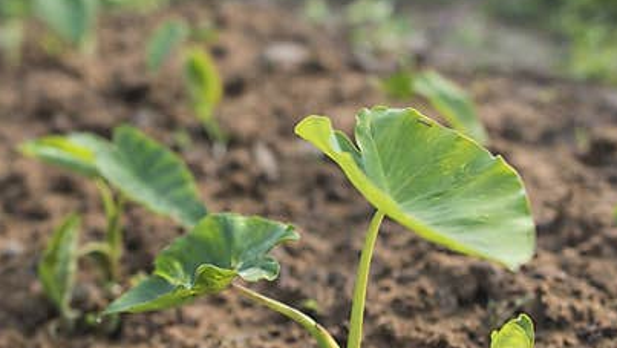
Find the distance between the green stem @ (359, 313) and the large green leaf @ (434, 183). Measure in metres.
approx 0.081 m
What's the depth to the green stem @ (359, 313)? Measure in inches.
It's roughly 29.4 in from the lens.
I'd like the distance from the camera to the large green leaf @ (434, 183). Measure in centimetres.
About 70.8 cm.
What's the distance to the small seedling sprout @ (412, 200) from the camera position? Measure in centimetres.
That's 70.5 cm.
